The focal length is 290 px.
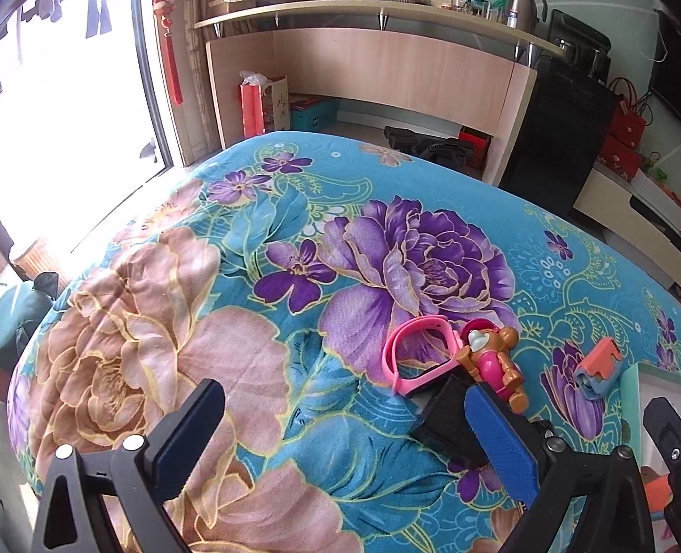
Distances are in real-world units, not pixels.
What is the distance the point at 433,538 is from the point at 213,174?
431 millimetres

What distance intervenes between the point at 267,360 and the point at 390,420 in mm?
92

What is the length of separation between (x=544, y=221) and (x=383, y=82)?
1207mm

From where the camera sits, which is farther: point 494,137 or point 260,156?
point 494,137

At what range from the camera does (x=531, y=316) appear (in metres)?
0.22

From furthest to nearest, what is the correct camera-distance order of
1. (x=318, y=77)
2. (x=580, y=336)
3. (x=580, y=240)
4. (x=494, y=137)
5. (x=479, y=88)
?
(x=318, y=77)
(x=494, y=137)
(x=479, y=88)
(x=580, y=240)
(x=580, y=336)

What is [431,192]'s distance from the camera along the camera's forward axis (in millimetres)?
332

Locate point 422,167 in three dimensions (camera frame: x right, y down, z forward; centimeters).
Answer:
(11.3, -15.4, 37.2)

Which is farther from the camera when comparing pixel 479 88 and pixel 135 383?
pixel 479 88

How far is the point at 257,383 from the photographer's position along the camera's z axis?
0.584 ft

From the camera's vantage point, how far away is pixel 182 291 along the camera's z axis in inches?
8.47

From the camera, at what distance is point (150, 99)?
38.27 inches

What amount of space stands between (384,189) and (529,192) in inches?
42.38

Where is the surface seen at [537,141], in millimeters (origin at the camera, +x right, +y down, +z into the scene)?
(788, -563, 877)

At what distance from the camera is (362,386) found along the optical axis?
0.18 m

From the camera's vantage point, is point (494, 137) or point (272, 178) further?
point (494, 137)

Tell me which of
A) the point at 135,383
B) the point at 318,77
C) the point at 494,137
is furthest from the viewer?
the point at 318,77

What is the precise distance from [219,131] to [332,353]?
1364 mm

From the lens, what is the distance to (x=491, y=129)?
108.6 cm

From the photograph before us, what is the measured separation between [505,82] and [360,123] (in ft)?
2.84

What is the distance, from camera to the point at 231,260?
9.28 inches

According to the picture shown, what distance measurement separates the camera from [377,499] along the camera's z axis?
132 mm

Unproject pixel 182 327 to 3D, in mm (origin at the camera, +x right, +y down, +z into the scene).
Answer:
(-125, 38, 200)
